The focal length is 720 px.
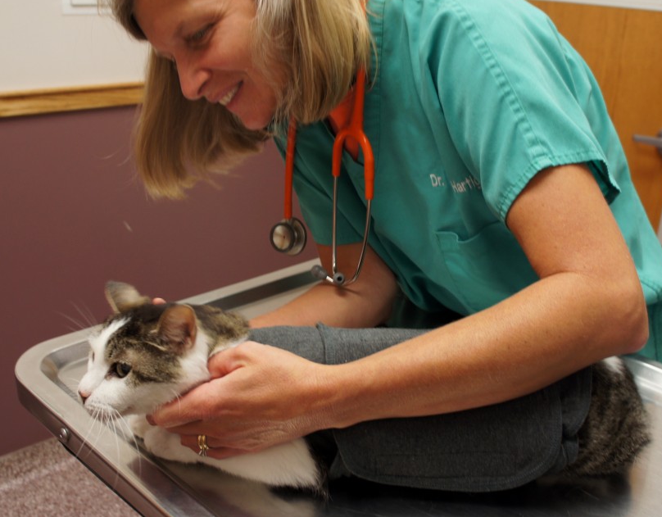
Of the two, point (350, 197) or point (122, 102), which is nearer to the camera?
point (350, 197)

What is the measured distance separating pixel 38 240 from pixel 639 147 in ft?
5.49

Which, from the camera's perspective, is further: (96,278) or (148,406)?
(96,278)

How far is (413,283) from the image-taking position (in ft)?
3.36

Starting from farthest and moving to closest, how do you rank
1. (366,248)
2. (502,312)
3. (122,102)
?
(122,102), (366,248), (502,312)

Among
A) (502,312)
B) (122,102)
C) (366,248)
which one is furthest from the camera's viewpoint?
(122,102)

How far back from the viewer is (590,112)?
894 millimetres

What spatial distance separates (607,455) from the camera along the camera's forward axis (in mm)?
739

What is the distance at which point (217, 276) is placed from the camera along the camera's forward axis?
214 centimetres

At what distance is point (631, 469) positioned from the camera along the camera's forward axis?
76 cm

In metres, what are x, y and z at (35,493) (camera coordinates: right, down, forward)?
(-0.73, 0.58, 1.76)

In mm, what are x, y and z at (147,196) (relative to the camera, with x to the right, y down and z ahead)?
(-488, -166, 1906)

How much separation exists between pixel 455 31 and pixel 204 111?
0.42 m

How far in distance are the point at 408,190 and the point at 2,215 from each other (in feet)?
3.78

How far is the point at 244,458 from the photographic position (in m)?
0.74

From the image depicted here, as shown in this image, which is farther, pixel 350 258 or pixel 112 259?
pixel 112 259

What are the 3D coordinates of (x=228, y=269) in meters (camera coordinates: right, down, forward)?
(-0.31, 0.03, 2.16)

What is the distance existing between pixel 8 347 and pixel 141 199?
0.50 m

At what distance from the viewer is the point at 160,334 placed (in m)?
0.72

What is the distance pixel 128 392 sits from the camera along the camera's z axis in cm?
73

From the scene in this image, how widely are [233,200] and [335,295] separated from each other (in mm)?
1133

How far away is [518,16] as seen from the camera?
79 cm

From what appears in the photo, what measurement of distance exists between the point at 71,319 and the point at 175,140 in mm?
912
